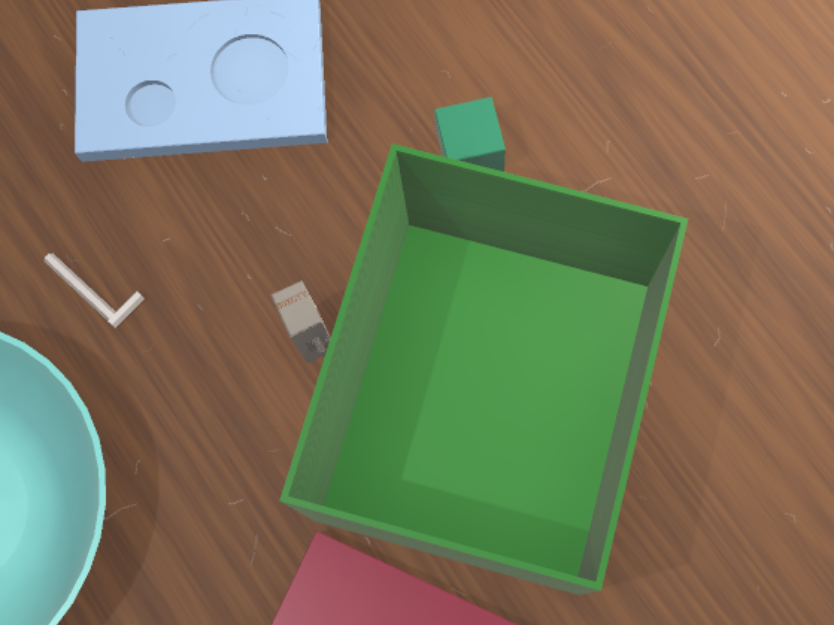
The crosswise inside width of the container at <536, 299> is 13 cm.
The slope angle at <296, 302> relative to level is 0°.
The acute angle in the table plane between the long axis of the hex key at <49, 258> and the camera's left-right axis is 42°.
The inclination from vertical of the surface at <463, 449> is 90°.
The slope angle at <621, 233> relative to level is 90°.
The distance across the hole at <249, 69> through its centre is 4 cm.
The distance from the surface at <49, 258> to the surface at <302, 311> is 16 cm.
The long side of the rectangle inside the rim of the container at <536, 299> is 16 cm.
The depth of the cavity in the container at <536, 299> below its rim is 10 cm.
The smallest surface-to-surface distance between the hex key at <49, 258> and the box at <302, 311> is 8 cm.
